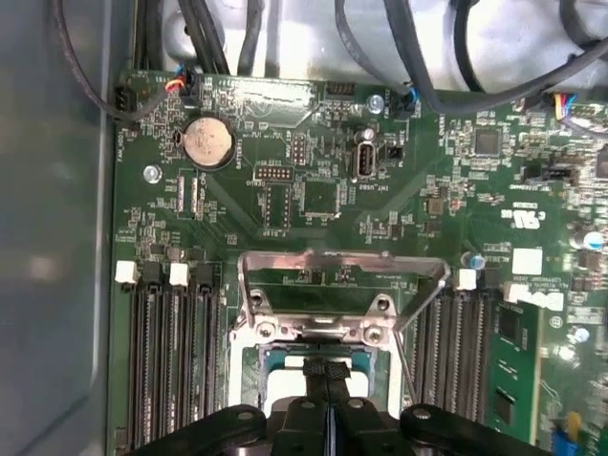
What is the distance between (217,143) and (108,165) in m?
0.048

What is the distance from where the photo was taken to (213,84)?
0.542 feet

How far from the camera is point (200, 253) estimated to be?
16.6 cm

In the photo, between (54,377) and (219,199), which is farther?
(219,199)

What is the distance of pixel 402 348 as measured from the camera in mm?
161

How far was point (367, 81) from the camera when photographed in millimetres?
179

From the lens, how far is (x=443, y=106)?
5.99 inches

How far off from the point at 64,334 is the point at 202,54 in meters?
0.130

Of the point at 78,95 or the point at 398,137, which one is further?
the point at 398,137

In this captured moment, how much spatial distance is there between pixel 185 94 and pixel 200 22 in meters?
0.045

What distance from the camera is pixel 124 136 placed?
0.163 meters

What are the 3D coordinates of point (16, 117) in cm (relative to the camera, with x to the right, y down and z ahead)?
(-8.2, -3.2, 10.7)

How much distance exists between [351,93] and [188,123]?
0.233ft

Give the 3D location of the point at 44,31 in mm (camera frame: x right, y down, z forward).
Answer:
(-81, -62, 118)

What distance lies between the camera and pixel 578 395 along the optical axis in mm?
177

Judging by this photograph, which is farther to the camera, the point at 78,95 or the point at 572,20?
the point at 572,20

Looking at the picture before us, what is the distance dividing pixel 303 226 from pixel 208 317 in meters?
0.058

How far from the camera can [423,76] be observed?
13.3 centimetres

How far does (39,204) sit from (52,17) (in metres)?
0.060

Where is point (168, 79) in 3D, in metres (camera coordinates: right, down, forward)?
(-0.059, -0.064, 0.164)

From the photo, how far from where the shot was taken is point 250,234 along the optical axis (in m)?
0.167
